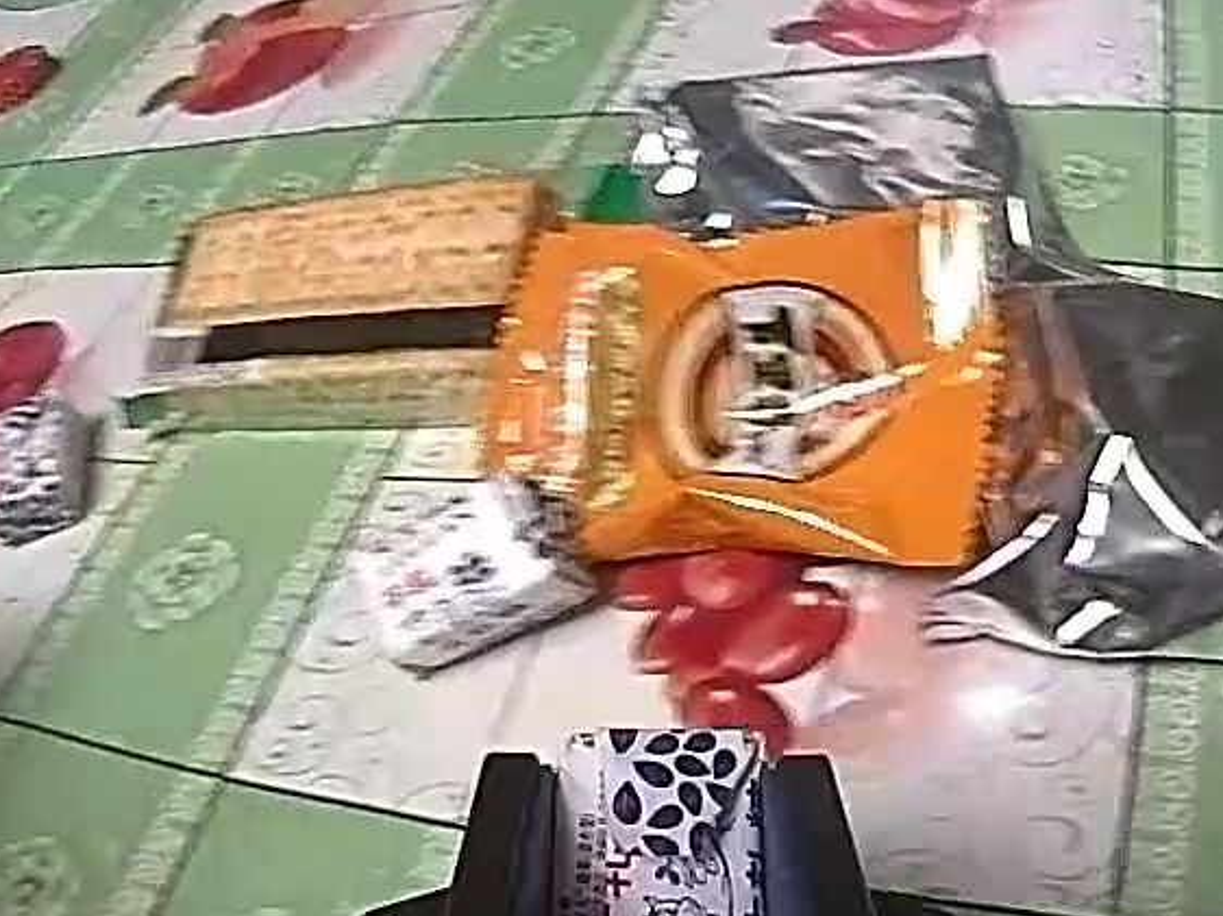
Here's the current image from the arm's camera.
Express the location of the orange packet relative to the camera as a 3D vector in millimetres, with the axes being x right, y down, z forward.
(22, -10, 215)
